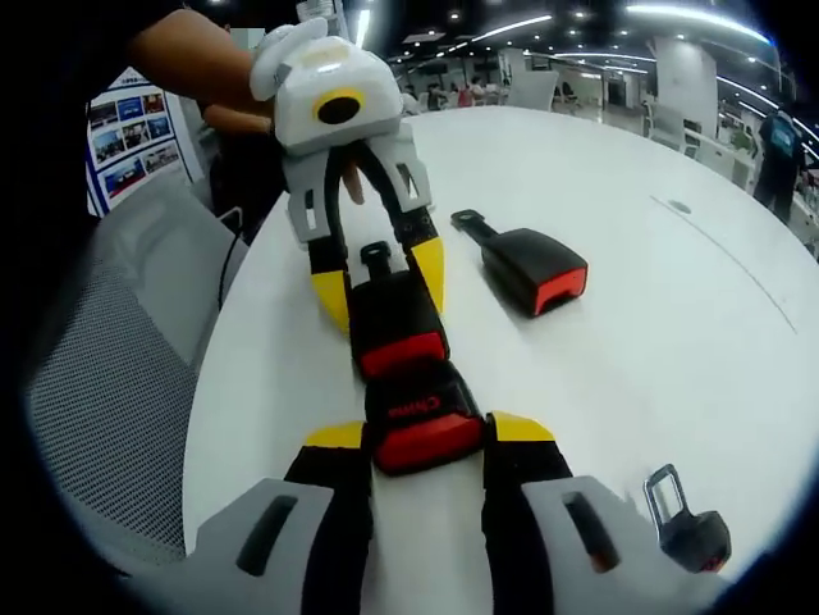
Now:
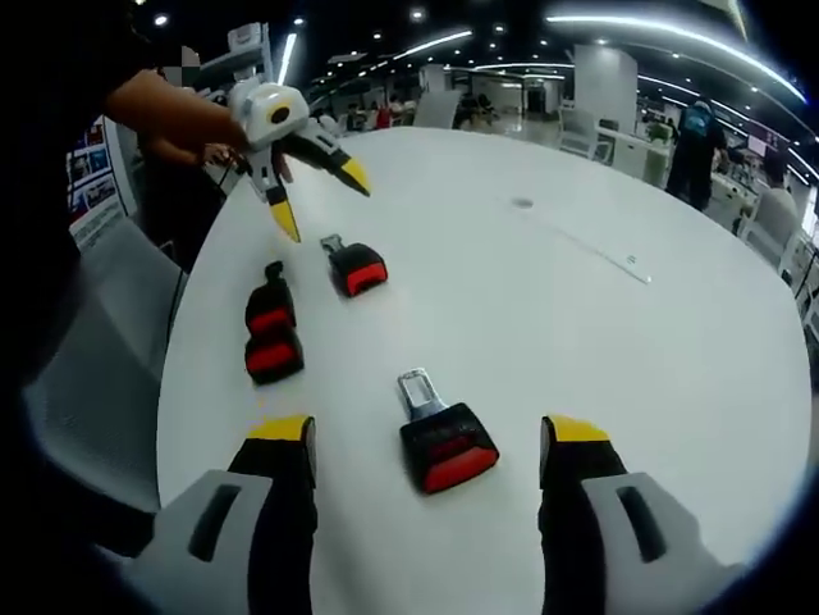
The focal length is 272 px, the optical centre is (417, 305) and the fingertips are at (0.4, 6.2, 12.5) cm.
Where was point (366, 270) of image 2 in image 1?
[567, 278]
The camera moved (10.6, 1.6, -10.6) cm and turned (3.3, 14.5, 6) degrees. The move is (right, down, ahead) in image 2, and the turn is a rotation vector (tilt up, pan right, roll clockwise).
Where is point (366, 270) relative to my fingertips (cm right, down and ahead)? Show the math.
Same point in image 1: (567, 278)
Lens distortion: too large to triangulate
Estimated depth ≈ 27.6 cm
Right of the camera = (x - centre x) × depth / focal length = (366 - 417) × 27.6 / 272 = -5.2 cm
Down from the camera = (y - centre y) × depth / focal length = (270 - 305) × 27.6 / 272 = -3.6 cm
Offset = (right, down, depth) - fingertips = (-5.2, -3.6, 27.6) - (0.4, 6.2, 12.5) = (-5.6, -9.8, 15.1) cm
Is that point where the fingertips would close? no
